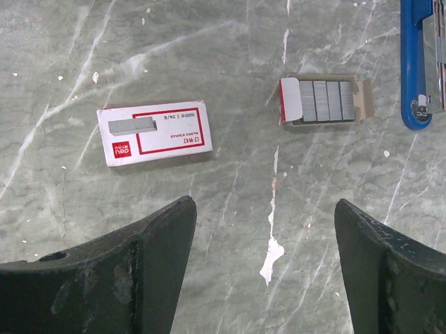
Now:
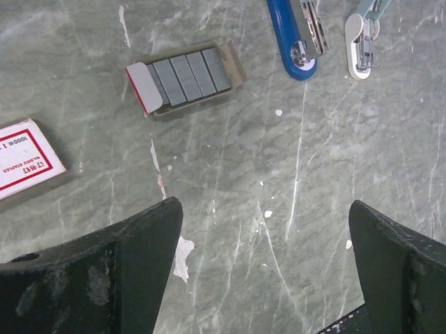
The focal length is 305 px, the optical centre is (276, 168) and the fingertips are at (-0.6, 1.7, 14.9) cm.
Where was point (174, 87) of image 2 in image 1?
[309, 106]
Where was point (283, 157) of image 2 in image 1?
[380, 196]
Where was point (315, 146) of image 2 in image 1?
[410, 194]
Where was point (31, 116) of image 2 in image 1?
[201, 98]
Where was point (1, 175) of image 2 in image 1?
[168, 139]
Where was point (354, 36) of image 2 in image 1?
out of view
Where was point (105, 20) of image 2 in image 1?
[273, 38]
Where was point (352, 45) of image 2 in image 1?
out of view
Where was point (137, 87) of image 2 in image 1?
[284, 97]
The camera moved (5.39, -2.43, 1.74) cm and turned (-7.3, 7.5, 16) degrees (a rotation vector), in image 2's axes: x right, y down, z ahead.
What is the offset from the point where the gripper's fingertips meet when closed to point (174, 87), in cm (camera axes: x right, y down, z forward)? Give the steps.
Same point in image 1: (309, 106)
Lens distortion: small
With the camera's turn undone = (309, 106) rotated by (7.3, -7.5, -16) degrees = (245, 63)
Disparity in x = 245 - 174 = 71 px
Pixels from centre = 245 - 276 = -31 px
Depth = (focal length × move right - pixels from centre × move ahead) / disparity = (305 × 5.39 - (-31) × 1.74) / 71 = (1643.95 - (-53.94)) / 71 = 1697.89 / 71 = 23.9 cm
Right of the camera = (x - centre x) × depth / focal length = (174 - 276) × 23.9 / 305 = -8.0 cm
Down from the camera = (y - centre y) × depth / focal length = (87 - 168) × 23.9 / 305 = -6.3 cm
From the fingertips = (right, down, depth) - fingertips = (-8.0, -6.3, 23.9) - (-0.6, 1.7, 14.9) = (-7.4, -8.0, 9.0) cm
Between the fingers? no
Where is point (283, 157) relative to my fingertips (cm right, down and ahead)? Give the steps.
Same point in image 1: (380, 196)
Lens distortion: small
With the camera's turn undone = (380, 196) rotated by (7.3, -7.5, -16) degrees = (336, 134)
Disparity in x = 336 - 283 = 53 px
Pixels from centre = 336 - 276 = 60 px
Depth = (focal length × move right - pixels from centre × move ahead) / disparity = (305 × 5.39 - 60 × 1.74) / 53 = (1643.95 - 104.4) / 53 = 1539.55 / 53 = 29.0 cm
Right of the camera = (x - centre x) × depth / focal length = (283 - 276) × 29.0 / 305 = 0.7 cm
Down from the camera = (y - centre y) × depth / focal length = (157 - 168) × 29.0 / 305 = -1.0 cm
From the fingertips = (right, down, depth) - fingertips = (0.7, -1.0, 29.0) - (-0.6, 1.7, 14.9) = (1.3, -2.7, 14.1) cm
Between the fingers? no
